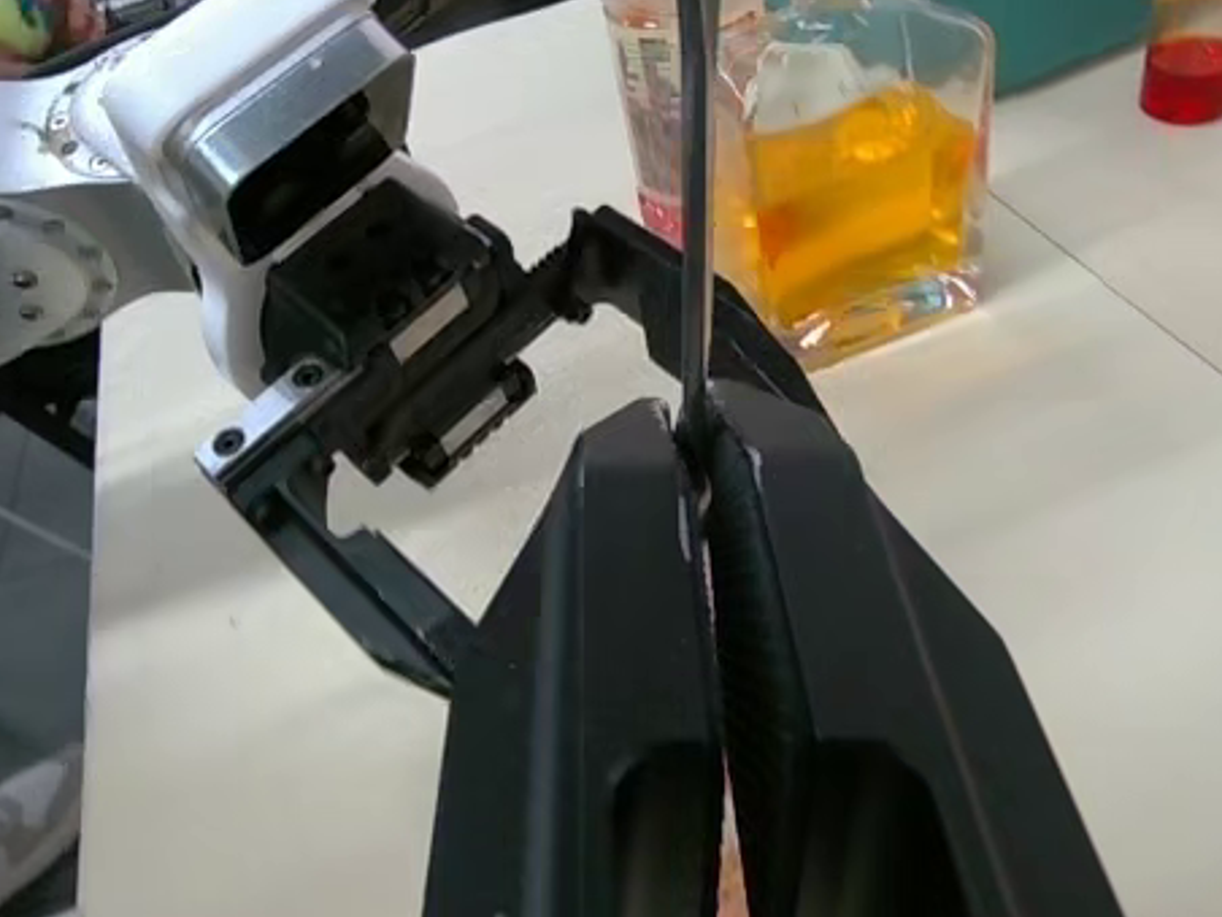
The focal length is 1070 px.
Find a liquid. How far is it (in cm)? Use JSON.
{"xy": [863, 193], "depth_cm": 35.9}
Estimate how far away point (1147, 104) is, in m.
0.48
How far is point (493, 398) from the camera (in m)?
0.24
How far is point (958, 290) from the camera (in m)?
0.40
